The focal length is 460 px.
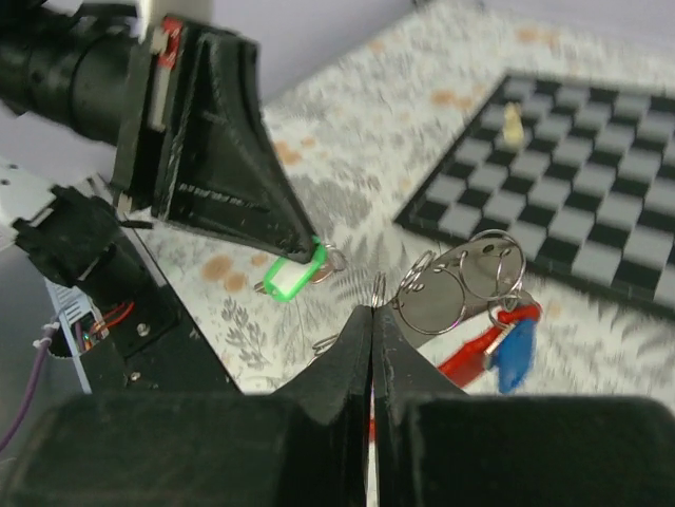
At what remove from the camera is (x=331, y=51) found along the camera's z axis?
3.012 feet

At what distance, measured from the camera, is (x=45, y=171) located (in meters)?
0.748

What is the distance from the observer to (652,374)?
1.146 feet

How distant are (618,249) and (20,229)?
55.9 cm

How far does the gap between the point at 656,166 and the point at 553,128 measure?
0.125 metres

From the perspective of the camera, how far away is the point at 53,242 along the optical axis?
0.458 m

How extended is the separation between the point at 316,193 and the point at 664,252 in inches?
15.65

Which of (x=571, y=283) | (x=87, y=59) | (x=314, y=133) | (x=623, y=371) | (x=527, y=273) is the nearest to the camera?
(x=87, y=59)

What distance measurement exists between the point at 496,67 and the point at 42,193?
616 mm

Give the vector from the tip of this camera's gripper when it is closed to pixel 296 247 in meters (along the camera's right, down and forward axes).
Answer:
(-0.034, -0.023, 0.113)

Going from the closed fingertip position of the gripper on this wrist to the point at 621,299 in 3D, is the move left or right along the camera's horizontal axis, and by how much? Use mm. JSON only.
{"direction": "right", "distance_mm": 236}

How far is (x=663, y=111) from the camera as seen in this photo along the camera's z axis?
50.2cm

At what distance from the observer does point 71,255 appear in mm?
471

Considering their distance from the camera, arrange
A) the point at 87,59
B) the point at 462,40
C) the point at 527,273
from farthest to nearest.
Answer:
the point at 462,40
the point at 527,273
the point at 87,59

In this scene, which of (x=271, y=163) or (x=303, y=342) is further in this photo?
(x=303, y=342)

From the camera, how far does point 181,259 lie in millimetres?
597

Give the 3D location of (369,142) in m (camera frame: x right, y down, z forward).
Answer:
(0.047, -0.157, 0.646)

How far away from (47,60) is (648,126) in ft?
1.851

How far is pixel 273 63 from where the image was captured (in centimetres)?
86.4

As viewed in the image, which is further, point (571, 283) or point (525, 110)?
point (525, 110)

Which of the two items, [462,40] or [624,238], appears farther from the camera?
[462,40]

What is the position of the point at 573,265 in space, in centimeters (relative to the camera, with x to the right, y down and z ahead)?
(22.1, 1.1, 41.0)

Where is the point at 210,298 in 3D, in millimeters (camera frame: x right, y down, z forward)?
(-145, 52, 540)

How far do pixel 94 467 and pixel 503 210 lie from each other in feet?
1.596

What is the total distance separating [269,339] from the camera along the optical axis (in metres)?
0.480

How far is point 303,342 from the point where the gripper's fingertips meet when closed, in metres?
0.328

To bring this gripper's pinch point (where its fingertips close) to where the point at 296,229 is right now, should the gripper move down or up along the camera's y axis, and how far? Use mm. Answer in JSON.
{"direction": "up", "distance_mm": 33}
